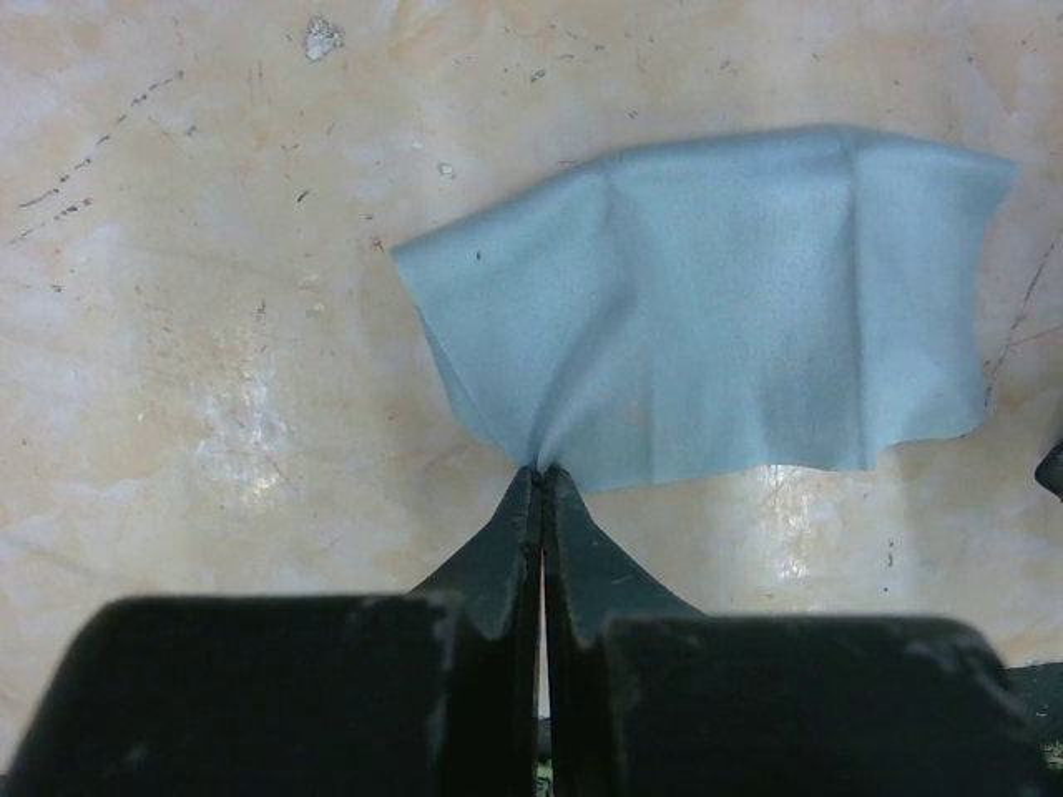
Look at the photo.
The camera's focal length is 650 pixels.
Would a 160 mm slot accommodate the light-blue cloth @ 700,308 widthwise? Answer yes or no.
yes
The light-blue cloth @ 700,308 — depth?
about 139 mm
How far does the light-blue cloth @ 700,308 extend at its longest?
about 122 mm
